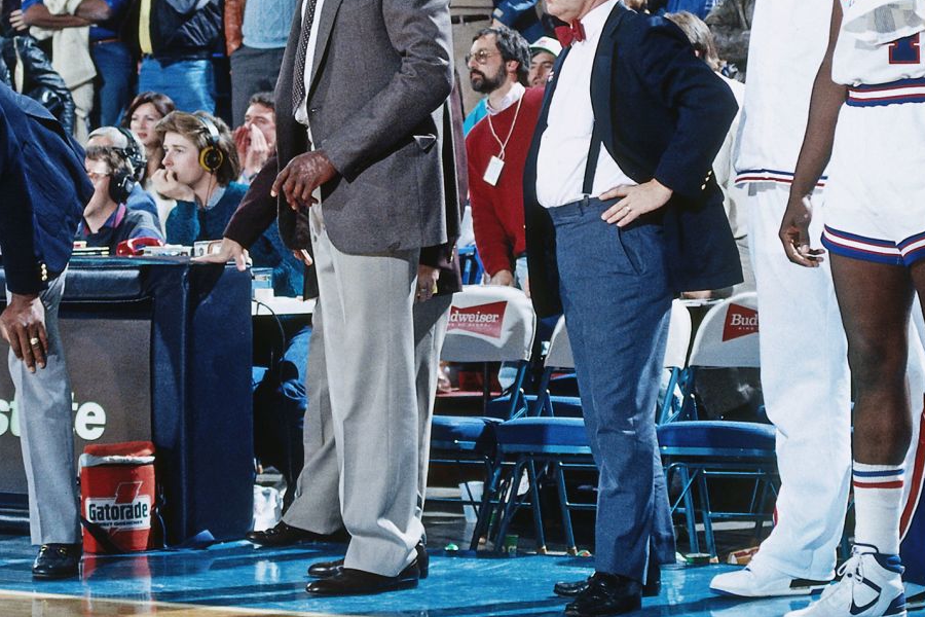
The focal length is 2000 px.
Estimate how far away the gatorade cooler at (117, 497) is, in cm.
620.7
